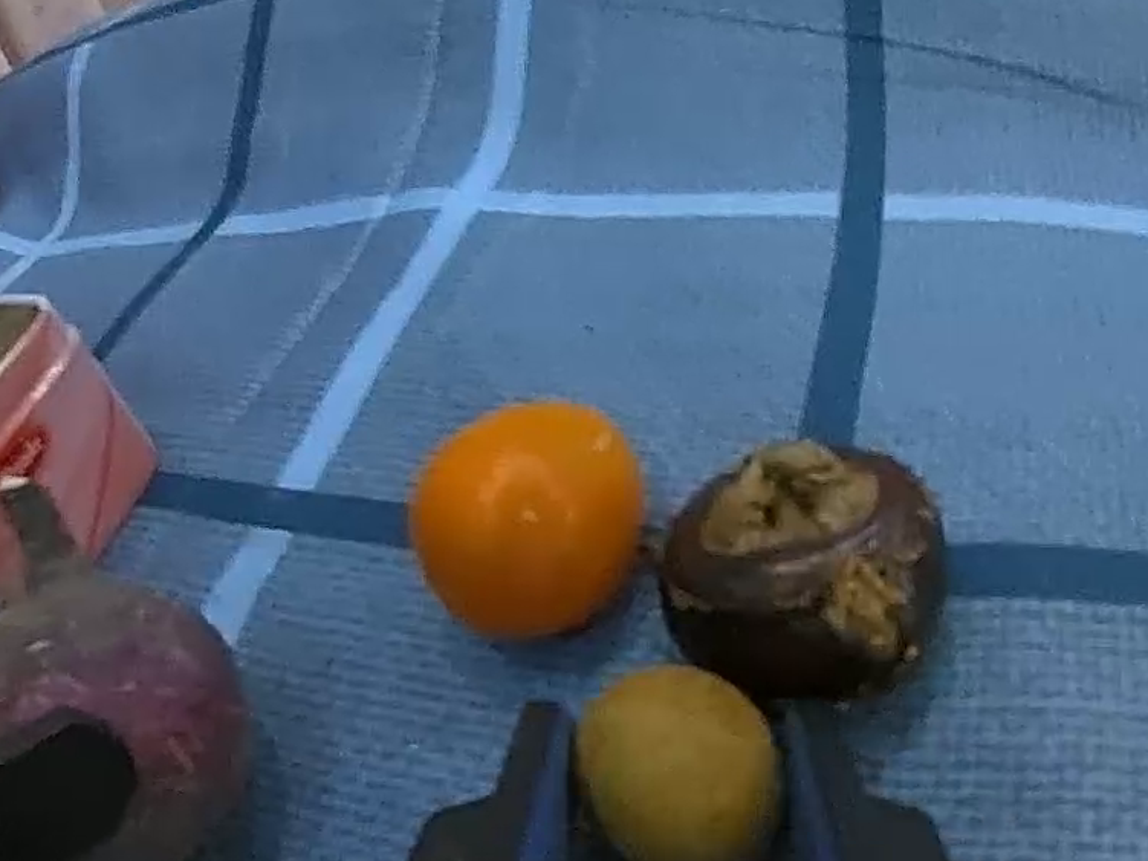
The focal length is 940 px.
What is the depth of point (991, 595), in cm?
14.0
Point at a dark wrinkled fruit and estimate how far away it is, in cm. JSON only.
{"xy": [803, 563], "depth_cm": 12.3}
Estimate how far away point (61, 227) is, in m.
0.311
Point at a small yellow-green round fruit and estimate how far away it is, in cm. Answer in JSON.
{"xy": [676, 750], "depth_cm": 11.0}
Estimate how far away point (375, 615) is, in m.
0.159
